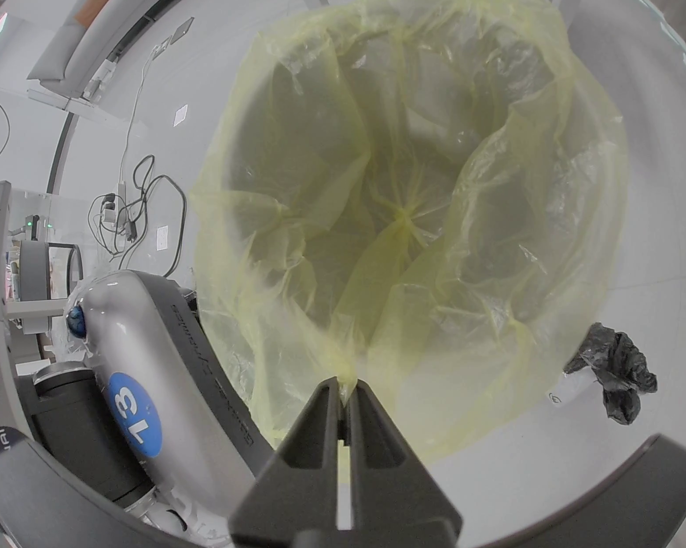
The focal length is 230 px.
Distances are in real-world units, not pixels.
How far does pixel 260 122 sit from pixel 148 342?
227 mm

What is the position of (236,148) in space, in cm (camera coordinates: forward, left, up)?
(11.6, 6.3, 7.4)

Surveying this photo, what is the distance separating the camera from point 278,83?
111 millimetres

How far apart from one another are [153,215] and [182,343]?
1.755ft

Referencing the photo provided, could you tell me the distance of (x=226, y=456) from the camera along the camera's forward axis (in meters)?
0.171

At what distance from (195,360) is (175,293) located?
92 mm

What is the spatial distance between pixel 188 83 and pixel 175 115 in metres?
0.125

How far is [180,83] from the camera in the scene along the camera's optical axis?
0.505 meters

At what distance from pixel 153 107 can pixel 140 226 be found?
471mm

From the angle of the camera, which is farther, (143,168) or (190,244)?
(143,168)

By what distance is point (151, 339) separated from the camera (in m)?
0.184

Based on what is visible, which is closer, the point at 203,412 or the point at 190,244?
the point at 203,412

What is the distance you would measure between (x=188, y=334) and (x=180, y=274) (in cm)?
34.3

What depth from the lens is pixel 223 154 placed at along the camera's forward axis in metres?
0.115

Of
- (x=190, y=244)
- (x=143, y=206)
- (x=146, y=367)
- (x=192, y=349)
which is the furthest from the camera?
(x=143, y=206)

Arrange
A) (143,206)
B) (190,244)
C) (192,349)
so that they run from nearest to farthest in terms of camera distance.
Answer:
(192,349) < (190,244) < (143,206)

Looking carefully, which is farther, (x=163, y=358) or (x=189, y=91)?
(x=189, y=91)

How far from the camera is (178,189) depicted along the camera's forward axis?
0.476m

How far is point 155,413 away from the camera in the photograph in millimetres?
160

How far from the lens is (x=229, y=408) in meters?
0.209

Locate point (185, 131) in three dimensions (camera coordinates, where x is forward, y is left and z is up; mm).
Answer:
(479, 433, 386)

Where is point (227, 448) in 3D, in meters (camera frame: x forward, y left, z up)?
(0.175, 0.110, -0.170)

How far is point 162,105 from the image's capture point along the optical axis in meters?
0.532
